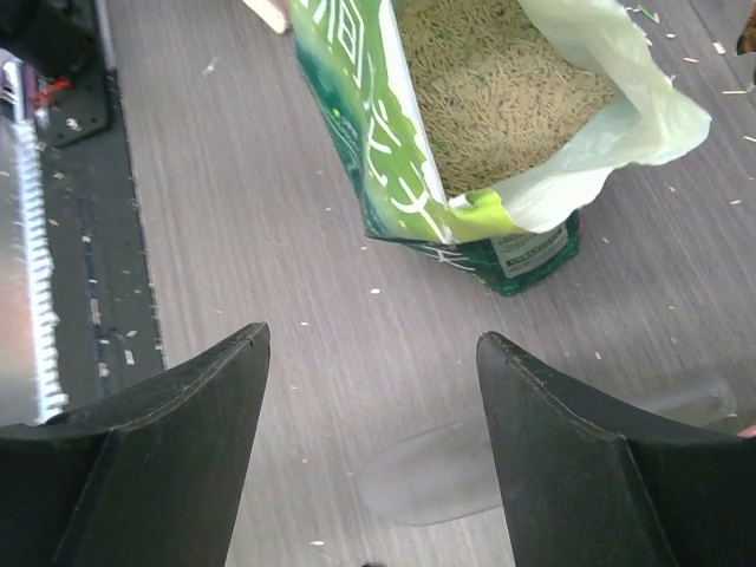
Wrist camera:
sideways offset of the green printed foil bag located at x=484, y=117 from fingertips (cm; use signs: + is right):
+6.3
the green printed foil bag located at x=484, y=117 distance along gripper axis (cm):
16.5
